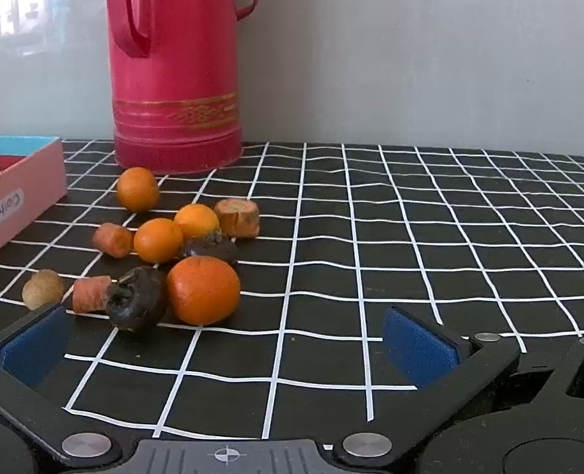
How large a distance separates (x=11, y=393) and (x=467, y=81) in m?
0.615

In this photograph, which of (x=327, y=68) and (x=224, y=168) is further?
(x=327, y=68)

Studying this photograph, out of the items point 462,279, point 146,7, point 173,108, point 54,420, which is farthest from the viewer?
point 173,108

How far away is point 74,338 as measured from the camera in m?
0.243

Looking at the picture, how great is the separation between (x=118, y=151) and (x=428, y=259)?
1.153ft

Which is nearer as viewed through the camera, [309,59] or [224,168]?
[224,168]

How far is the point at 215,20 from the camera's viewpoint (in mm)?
442

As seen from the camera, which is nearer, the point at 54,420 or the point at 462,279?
the point at 54,420

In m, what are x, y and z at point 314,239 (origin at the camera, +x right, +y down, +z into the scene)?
(0.017, 0.002, 0.364)

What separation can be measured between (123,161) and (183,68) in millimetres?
127

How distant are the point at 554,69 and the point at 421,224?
0.366 m

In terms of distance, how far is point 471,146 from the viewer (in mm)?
602

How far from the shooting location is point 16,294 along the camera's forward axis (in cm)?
27.4

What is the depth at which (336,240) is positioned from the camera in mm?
362

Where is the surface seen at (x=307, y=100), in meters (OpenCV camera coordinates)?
(0.022, -0.171, 0.589)

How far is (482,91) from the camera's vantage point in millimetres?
572

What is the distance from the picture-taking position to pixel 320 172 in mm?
494

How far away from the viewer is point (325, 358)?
244 millimetres

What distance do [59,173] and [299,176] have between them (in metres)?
0.236

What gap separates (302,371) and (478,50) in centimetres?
49.7

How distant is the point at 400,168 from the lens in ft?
1.690

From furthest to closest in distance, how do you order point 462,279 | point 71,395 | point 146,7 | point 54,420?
point 146,7
point 462,279
point 71,395
point 54,420

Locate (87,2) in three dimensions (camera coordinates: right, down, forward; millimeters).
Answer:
(-268, -314, 542)
